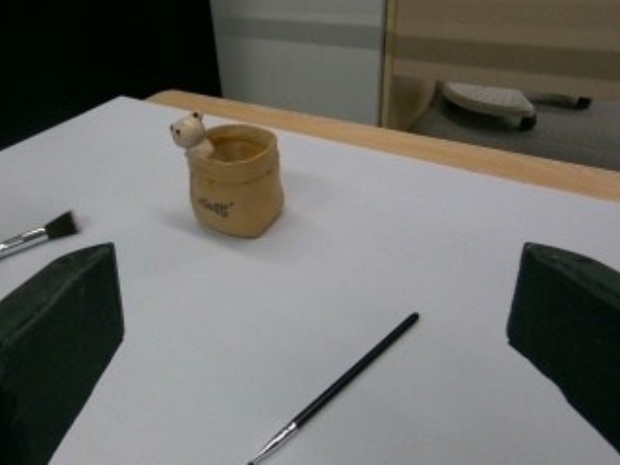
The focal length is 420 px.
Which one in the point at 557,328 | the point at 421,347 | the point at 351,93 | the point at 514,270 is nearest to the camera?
the point at 557,328

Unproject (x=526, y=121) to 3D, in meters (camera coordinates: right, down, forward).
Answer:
(0.904, -0.469, 1.838)

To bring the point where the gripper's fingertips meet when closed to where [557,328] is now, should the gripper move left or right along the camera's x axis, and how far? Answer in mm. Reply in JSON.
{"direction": "right", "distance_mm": 46}

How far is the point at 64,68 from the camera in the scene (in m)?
1.21

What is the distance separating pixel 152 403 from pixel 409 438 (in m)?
0.15

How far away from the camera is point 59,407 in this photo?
6.5 cm

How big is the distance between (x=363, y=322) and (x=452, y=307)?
64mm

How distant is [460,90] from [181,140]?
1831mm

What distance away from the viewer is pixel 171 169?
474 mm

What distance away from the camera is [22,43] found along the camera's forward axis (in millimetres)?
1094

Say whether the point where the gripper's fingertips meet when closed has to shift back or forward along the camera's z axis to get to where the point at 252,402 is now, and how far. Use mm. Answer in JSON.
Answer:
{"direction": "forward", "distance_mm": 136}

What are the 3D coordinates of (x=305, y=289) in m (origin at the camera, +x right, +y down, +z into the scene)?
(-0.004, 0.043, 0.319)

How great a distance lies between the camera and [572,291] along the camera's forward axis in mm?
78

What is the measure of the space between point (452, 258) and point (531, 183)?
17.9 centimetres

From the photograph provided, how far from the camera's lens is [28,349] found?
0.06 metres

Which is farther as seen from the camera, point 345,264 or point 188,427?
point 345,264

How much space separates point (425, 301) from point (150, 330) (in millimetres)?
197

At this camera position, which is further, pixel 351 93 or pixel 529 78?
pixel 351 93

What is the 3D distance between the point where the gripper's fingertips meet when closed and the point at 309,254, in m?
0.24

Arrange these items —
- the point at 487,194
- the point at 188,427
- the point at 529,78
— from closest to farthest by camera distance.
the point at 188,427, the point at 487,194, the point at 529,78

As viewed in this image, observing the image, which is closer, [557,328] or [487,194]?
[557,328]

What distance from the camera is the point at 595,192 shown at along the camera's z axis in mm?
437

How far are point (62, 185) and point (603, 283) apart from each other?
1.674 ft

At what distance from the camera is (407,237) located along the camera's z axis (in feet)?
1.20

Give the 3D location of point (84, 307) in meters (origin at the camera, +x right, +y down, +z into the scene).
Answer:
(-0.040, 0.013, 0.072)

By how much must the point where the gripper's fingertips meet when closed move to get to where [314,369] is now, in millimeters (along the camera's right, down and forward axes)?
(3, 79, 153)

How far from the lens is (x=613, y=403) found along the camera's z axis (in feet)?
0.24
